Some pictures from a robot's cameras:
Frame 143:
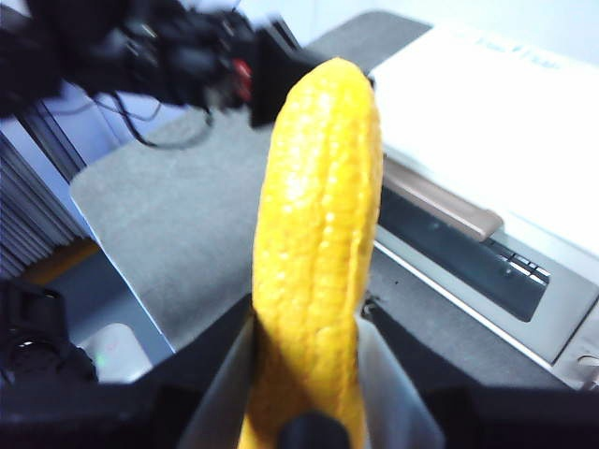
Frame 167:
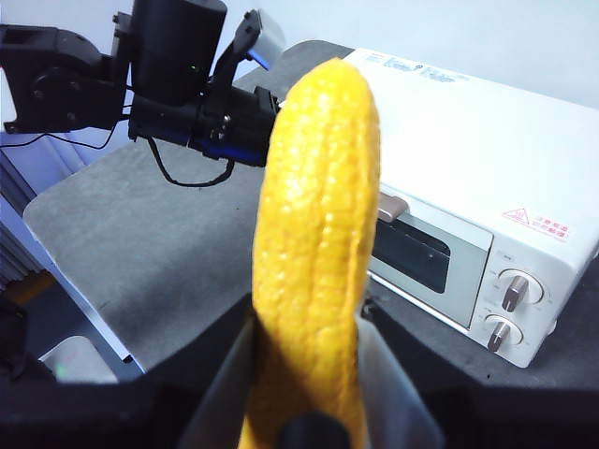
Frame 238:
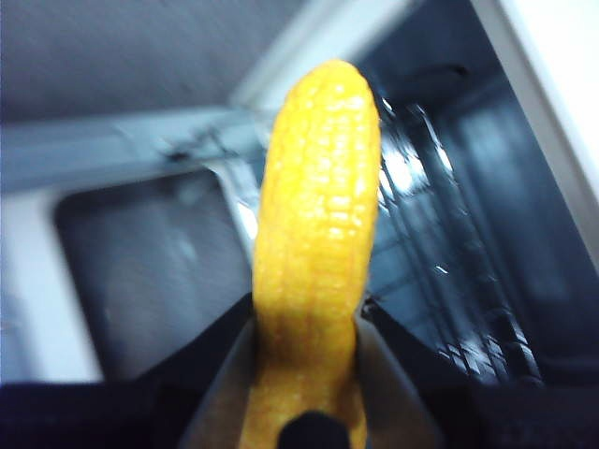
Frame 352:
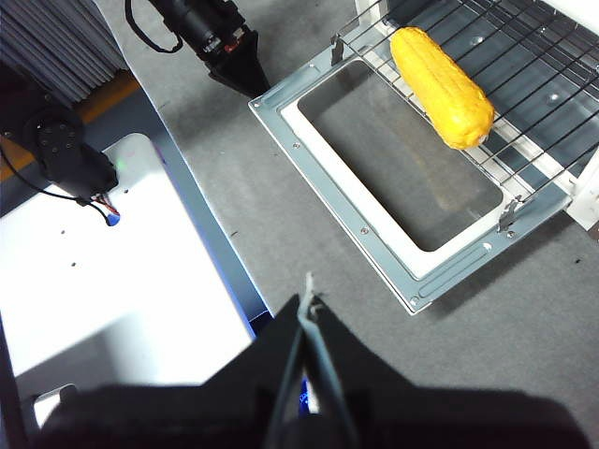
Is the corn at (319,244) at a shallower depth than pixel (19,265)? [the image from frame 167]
Yes.
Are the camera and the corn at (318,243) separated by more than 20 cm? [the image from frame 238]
No.
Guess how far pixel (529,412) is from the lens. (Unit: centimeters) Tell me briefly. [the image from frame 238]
Looks like 5.5 cm.
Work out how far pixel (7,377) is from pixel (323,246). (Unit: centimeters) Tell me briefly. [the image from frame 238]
They're about 17.5 cm apart.
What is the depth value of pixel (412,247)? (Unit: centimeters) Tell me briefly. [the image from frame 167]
44.3 cm, roughly.
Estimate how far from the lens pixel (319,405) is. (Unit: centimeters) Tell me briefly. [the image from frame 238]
The depth is 10.5 cm.
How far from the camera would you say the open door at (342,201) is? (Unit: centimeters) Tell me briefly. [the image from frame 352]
39.4 cm.
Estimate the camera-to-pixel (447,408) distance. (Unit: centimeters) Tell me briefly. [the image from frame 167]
About 6.7 cm from the camera.
